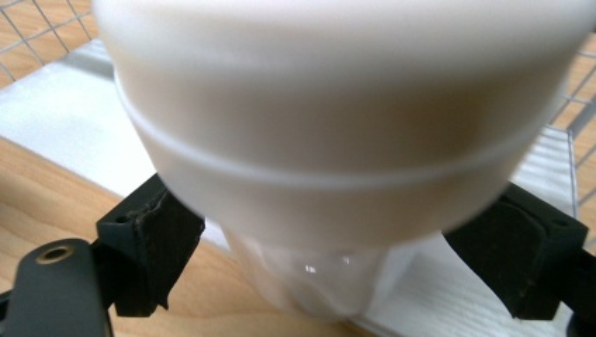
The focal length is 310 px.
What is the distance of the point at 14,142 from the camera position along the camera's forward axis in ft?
0.674

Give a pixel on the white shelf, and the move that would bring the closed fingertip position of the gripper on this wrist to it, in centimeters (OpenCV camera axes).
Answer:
[63,120], offset (-17.5, -4.1, 10.3)

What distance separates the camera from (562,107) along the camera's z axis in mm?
205

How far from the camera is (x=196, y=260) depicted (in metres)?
0.158

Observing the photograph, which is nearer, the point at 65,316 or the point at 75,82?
the point at 65,316

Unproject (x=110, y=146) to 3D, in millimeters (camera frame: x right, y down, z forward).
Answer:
(-120, -14, 195)

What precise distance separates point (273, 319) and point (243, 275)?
0.087 feet

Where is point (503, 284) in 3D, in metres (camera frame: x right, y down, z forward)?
(0.049, 0.028, 0.072)

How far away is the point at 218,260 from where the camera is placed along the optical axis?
15.7cm

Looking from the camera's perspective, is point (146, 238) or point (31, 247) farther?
point (31, 247)

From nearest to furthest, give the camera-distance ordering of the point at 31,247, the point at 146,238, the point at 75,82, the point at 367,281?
the point at 146,238
the point at 367,281
the point at 31,247
the point at 75,82

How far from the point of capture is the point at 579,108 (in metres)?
0.206

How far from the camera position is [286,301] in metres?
0.127

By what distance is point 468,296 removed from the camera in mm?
124

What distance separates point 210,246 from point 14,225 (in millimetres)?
121

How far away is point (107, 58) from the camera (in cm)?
26.8

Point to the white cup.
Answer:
(338,106)

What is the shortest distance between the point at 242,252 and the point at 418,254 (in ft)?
0.259

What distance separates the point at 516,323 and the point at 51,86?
0.336m
